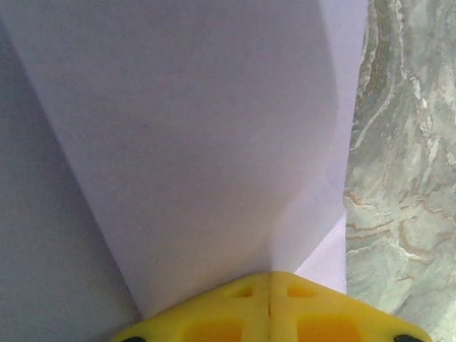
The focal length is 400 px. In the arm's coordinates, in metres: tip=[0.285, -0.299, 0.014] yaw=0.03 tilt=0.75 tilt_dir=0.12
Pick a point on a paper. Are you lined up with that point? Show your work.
Paper: at (164, 22)
Spot straight below the gripper: (261, 291)
Offset right in the image: about -0.020 m
Offset up in the image: about 0.062 m
Image right, in the arm's axes = (cos(yaw), sin(yaw)) = (cos(0.03), sin(0.03)) = (1.000, 0.030)
Image up, in the arm's axes = (-sin(yaw), cos(yaw)) = (-0.030, 1.000)
Move = offset right * image right + offset up * image up = -0.020 * (1.000, 0.030) + 0.062 * (-0.030, 1.000) = (-0.022, 0.061) m
Goal = tip + move = (0.285, -0.299) + (-0.022, 0.061) = (0.263, -0.238) m
Distance to move = sqrt((-0.022)^2 + 0.061^2) = 0.065 m
Lined up (within 0.02 m)? 0.065 >= 0.02, so no
